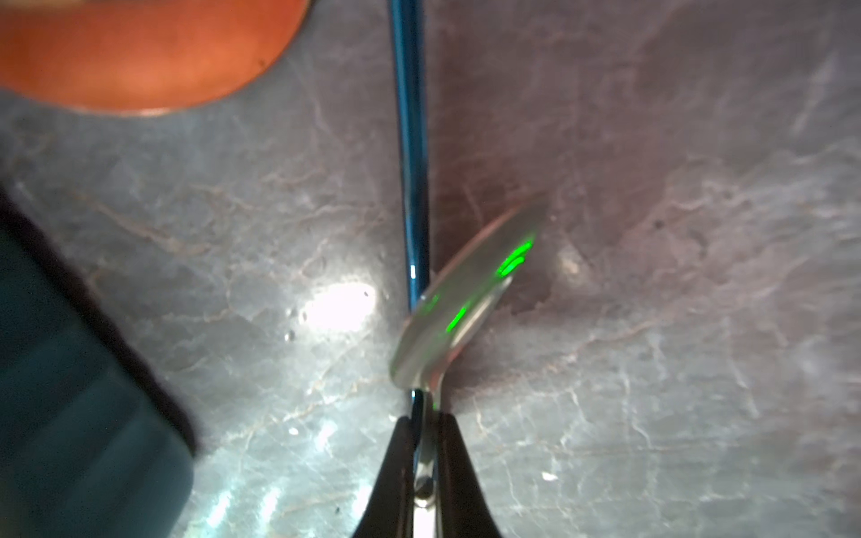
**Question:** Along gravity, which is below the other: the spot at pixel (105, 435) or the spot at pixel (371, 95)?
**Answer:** the spot at pixel (371, 95)

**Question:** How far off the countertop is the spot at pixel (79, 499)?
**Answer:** 32mm

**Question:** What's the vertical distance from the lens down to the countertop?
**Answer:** 65mm

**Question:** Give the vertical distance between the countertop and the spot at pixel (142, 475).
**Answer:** 21mm

